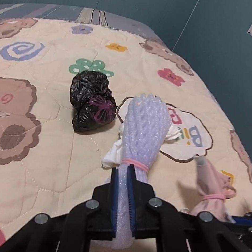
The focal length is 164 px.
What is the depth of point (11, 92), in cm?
22.5
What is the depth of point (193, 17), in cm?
116.6
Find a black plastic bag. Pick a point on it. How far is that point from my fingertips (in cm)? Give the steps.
Where the fingertips would meet: at (120, 174), depth ≈ 13.1 cm
Black plastic bag: at (92, 102), depth ≈ 21.4 cm
Forward = object depth - fingertip depth = 21.4 - 13.1 = 8.3 cm
Right of the fingertips ≈ -3.8 cm
Down from the fingertips ≈ -7.3 cm
Distance = sqrt(forward^2 + right^2 + down^2) = sqrt(8.3^2 + (-3.8)^2 + (-7.3)^2) = 11.7 cm
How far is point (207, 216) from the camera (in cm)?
6.4
